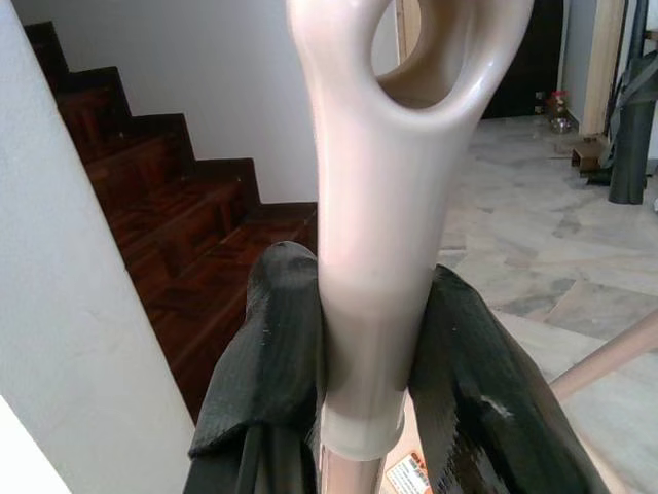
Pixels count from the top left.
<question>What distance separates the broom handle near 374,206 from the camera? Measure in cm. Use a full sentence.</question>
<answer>From the viewpoint of this photo, the broom handle near 374,206 is 6.1 cm away.</answer>
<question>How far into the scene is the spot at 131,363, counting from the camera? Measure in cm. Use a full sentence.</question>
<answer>The distance from the camera to the spot at 131,363 is 41.7 cm.</answer>
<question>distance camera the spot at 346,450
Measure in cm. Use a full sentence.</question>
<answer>The depth at the spot at 346,450 is 10.0 cm.</answer>
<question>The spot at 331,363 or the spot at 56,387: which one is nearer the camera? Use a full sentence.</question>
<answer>Comparing the spot at 331,363 and the spot at 56,387, the smaller distance from the camera belongs to the spot at 331,363.</answer>
